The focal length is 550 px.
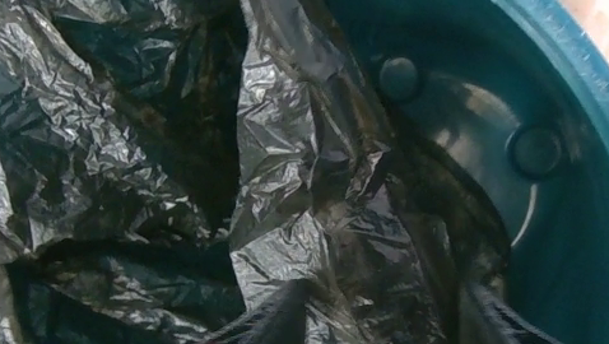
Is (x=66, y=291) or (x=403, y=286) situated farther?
(x=66, y=291)

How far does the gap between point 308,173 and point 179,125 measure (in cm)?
6.1

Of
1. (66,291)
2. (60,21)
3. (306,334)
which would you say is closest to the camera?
(306,334)

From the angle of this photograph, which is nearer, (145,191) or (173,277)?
(145,191)

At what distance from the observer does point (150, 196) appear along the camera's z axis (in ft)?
0.61

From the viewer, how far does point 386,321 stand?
0.473 feet

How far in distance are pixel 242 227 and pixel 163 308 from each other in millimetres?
102

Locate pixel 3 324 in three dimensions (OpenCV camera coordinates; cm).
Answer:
(-9.5, 4.9, 19.1)

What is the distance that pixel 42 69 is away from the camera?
0.17 metres

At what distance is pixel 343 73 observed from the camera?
147 mm

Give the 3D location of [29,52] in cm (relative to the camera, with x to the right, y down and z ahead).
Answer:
(-7.5, -3.3, 17.0)

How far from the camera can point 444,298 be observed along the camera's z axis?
146 millimetres

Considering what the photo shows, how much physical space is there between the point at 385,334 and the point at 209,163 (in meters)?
0.09

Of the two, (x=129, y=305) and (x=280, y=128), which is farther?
(x=129, y=305)

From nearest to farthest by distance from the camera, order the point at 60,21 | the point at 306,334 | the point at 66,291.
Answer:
the point at 306,334 → the point at 60,21 → the point at 66,291

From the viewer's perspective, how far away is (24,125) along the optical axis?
17.4 cm

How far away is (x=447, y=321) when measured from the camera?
0.14 meters

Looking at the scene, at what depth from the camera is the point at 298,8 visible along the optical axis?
14.4cm

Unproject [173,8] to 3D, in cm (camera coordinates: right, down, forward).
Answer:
(-3.7, -4.8, 17.4)

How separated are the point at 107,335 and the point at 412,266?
0.484ft

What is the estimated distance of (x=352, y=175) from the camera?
0.15 metres

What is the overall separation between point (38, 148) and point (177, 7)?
2.29 inches

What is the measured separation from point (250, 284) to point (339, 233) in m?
0.03
